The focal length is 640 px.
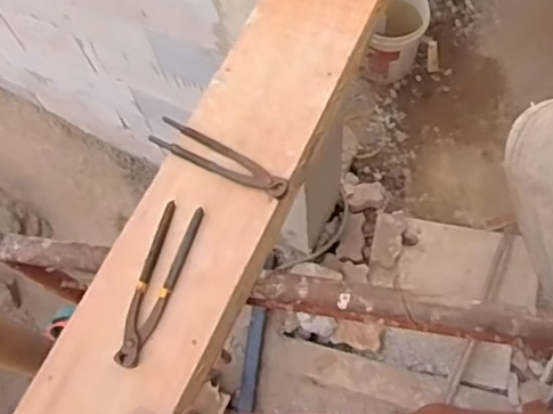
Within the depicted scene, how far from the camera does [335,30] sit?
3.279 feet

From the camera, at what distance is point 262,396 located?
2.651 meters

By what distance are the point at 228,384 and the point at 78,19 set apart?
5.046ft

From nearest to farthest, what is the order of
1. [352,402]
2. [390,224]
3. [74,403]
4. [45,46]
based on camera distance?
1. [74,403]
2. [45,46]
3. [352,402]
4. [390,224]

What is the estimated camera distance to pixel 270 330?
2.778 metres

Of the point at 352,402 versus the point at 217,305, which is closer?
the point at 217,305

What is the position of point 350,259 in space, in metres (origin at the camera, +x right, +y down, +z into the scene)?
(0.335, 0.237, 2.873)

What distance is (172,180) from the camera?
0.902m

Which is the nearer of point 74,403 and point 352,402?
point 74,403

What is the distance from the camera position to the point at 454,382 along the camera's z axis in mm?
2654

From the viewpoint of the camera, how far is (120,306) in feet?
2.730

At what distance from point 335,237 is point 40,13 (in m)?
1.587

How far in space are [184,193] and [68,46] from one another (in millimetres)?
1474

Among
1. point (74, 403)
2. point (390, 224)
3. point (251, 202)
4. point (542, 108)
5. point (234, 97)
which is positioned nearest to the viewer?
point (542, 108)

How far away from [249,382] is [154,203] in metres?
1.894

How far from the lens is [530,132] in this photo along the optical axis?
474mm

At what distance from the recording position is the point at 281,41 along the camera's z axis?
1.001 metres

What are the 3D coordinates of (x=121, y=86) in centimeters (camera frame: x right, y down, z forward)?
(-54.7, -42.7, 224.5)

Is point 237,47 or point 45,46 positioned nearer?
point 237,47

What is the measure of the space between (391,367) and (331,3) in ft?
6.370

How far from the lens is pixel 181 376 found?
0.803 metres

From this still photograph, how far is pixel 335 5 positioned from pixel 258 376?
1.966 meters

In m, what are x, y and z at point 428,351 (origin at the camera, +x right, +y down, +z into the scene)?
(0.651, 0.621, 2.733)
